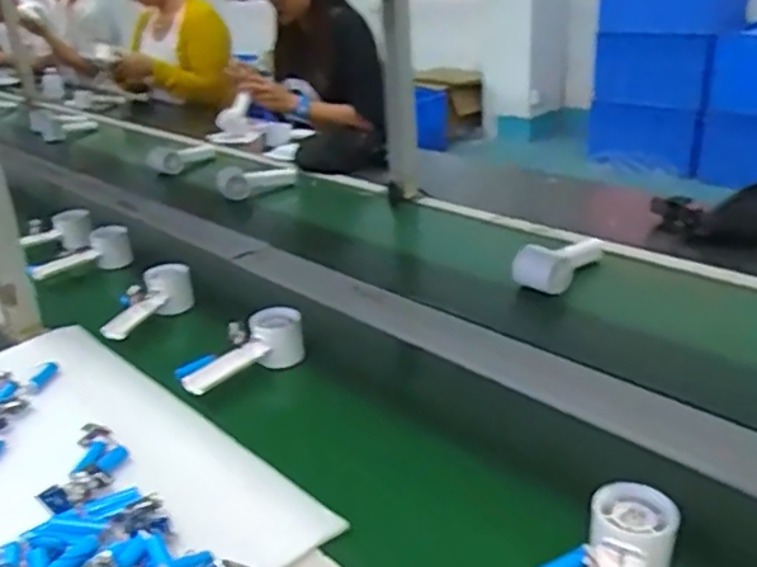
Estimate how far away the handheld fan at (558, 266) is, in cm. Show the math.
Opposite edges: (511, 264), (603, 255)
Real size ≈ 13.0 cm
Apparent size = √((603 - 511)² + (264 - 255)²) = 92 px
Focal length ≈ 720 px
Distance from the camera = focal length · real size / apparent size = 720 · 13.0 / 92 = 101.7 cm
